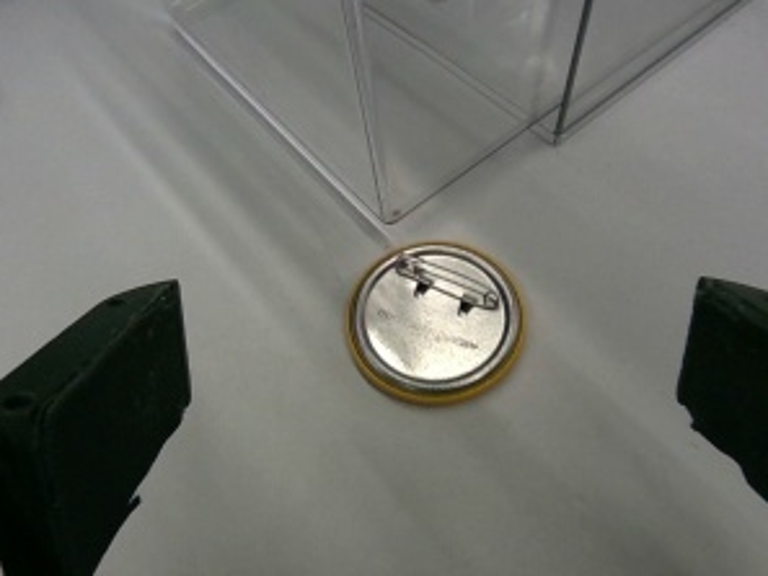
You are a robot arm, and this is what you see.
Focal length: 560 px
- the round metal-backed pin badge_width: 4.4 centimeters
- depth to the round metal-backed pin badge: 14.0 centimeters
